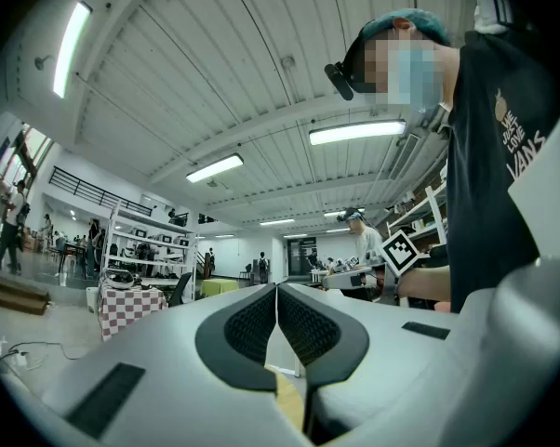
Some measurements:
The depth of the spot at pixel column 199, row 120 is 155.4 cm.
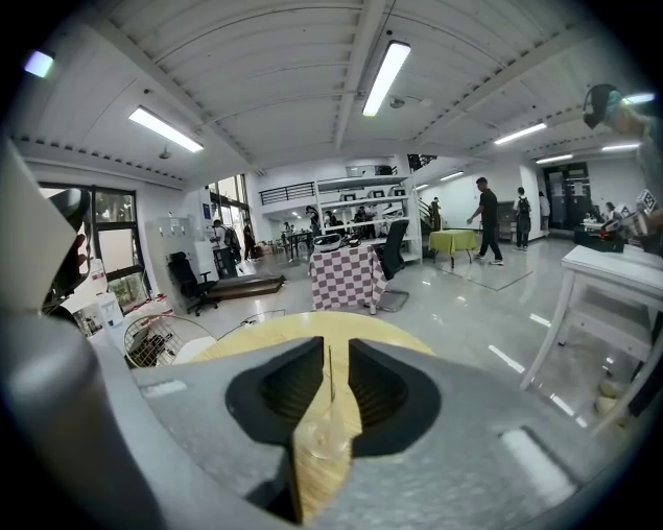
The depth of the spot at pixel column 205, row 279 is 280.2 cm.
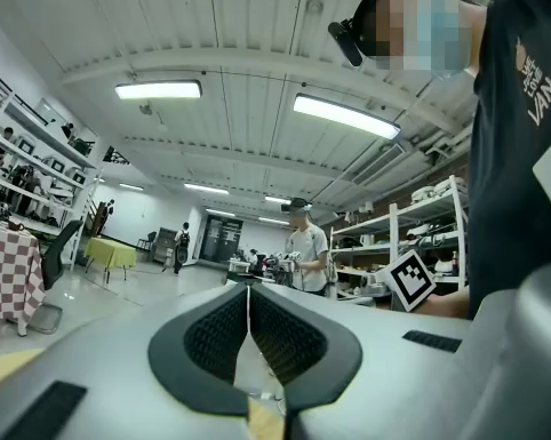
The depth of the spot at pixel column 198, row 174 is 439.4 cm.
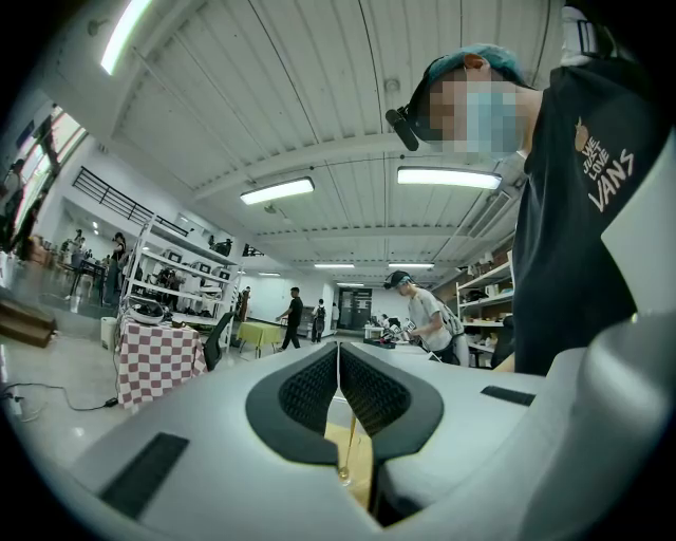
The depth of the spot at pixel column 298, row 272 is 558.0 cm.
